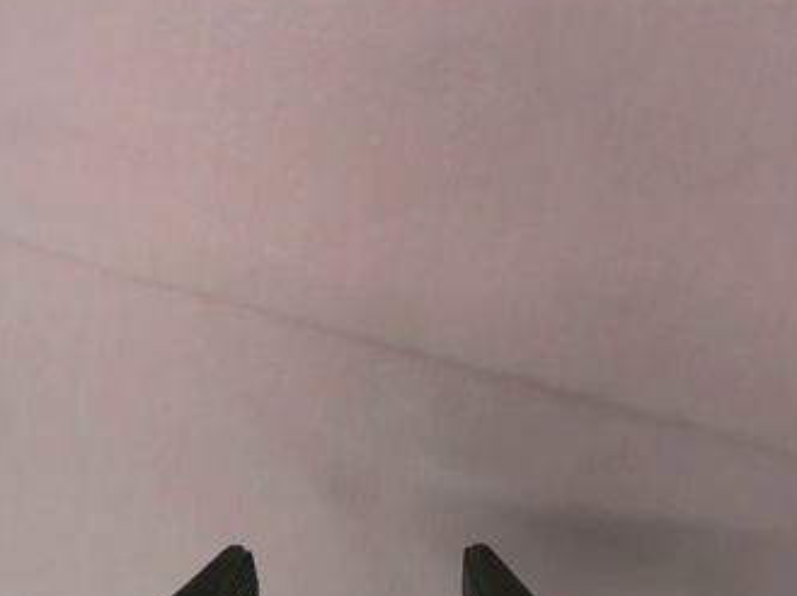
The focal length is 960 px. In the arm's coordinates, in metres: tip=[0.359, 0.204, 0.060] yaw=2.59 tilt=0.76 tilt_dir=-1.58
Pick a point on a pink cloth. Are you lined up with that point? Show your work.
Pink cloth: at (667, 228)
Where the gripper would land if lowered straight down: (450, 501)
Error right in the picture ≈ 0.039 m
Error up in the picture ≈ 0.050 m
Picture right, in the arm's axes = (cos(yaw), sin(yaw)) = (cos(2.59), sin(2.59)) = (-0.852, 0.524)
Picture up, in the arm's axes = (-sin(yaw), cos(yaw)) = (-0.524, -0.852)
Move = error right × picture right + error up × picture up = 0.039 × (-0.852, 0.524) + 0.050 × (-0.524, -0.852) = (-0.059, -0.022) m
Goal = tip + move = (0.359, 0.204) + (-0.059, -0.022) = (0.300, 0.182) m
Length of the move = √((-0.059)² + (-0.022)²) = 0.063 m
Lined up (within 0.02 m)? 0.063 ≥ 0.02, so no
